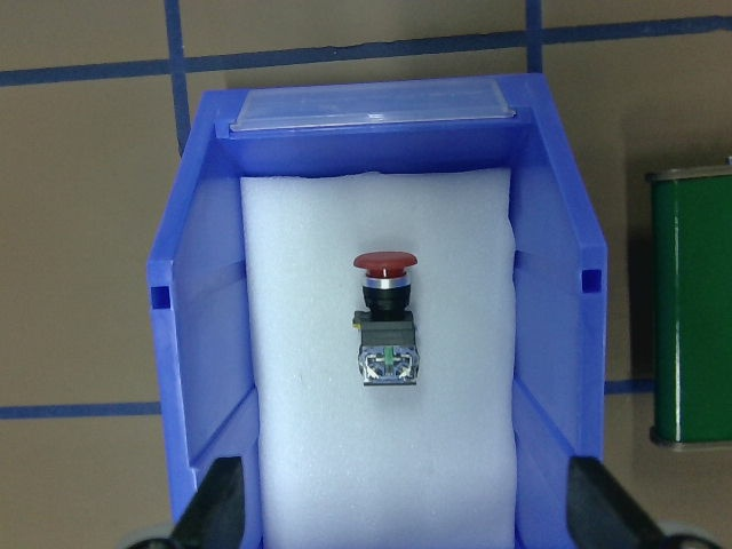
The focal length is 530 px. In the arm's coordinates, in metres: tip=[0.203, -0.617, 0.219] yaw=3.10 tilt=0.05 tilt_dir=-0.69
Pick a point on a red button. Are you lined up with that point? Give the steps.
Red button: pixel (386, 320)
Spot straight below the gripper: (401, 351)
Error right in the image ≈ -0.009 m
Error up in the image ≈ 0.019 m
Image right, in the arm's axes = (cos(yaw), sin(yaw)) = (cos(3.10), sin(3.10)) = (-0.999, 0.042)
Image up, in the arm's axes = (-sin(yaw), cos(yaw)) = (-0.042, -0.999)
Move = error right × image right + error up × image up = -0.009 × (-0.999, 0.042) + 0.019 × (-0.042, -0.999) = (0.008, -0.019) m
Target = tip + move = (0.203, -0.617) + (0.008, -0.019) = (0.211, -0.636) m
Distance to move = √(0.008² + (-0.019)²) = 0.021 m
Lined up (within 0.02 m)? 0.021 ≥ 0.02, so no
